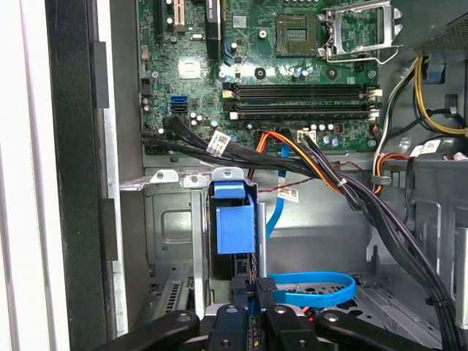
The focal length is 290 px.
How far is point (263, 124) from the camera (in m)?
0.29
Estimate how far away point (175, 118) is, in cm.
24.4
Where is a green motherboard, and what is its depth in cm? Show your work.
Pixel: (272, 38)
Edges: (140, 75), (376, 75)
Size in the image = 376 - 140 = 236 px
Physical size ≈ 24.4 cm
Depth = focal length · physical size / size in the image = 290 · 24.4 / 236 = 30.0 cm
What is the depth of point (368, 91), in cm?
29.1
